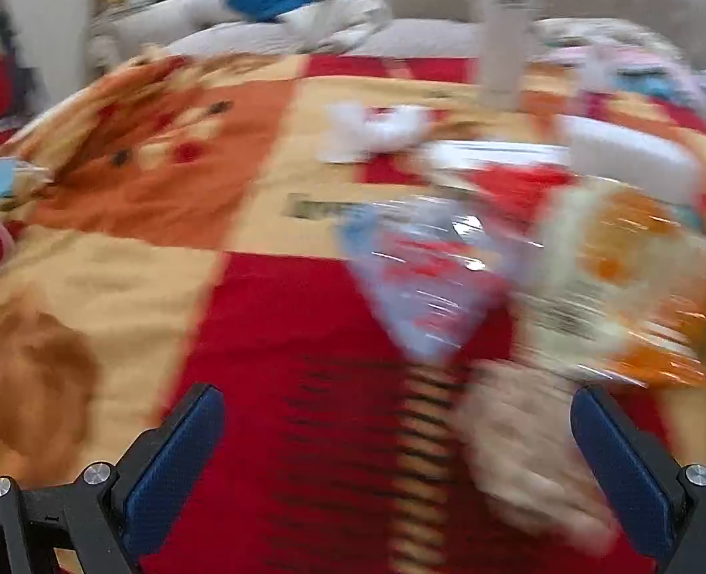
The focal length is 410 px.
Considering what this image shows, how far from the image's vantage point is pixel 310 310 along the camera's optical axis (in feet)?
0.725

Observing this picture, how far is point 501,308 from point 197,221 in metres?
0.215

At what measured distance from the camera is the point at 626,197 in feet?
0.538

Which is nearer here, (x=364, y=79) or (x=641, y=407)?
(x=641, y=407)

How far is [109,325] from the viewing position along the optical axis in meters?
0.217

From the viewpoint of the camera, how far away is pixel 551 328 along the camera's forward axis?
6.39 inches

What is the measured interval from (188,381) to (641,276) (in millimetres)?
236

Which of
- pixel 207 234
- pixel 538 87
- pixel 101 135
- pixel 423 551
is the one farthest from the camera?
pixel 538 87

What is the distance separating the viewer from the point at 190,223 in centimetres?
28.1

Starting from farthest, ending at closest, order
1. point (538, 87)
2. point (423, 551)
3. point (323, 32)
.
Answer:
point (323, 32)
point (538, 87)
point (423, 551)

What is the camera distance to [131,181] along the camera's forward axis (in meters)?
0.321

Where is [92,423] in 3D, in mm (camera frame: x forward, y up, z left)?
(176, -72, 139)

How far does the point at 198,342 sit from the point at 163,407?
0.137 ft

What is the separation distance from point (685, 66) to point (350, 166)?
1.252 meters

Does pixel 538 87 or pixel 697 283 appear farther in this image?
pixel 538 87

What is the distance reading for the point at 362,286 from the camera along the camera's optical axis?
0.231m

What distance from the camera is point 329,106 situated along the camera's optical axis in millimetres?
413

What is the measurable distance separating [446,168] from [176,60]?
55.2cm

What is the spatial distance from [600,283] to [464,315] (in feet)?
0.234

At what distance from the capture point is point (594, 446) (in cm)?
9.1

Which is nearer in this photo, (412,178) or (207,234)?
(207,234)

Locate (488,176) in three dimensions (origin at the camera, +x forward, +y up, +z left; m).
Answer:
(0.239, 0.069, -0.083)

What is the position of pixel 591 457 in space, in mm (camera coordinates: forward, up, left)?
(92, -48, -64)
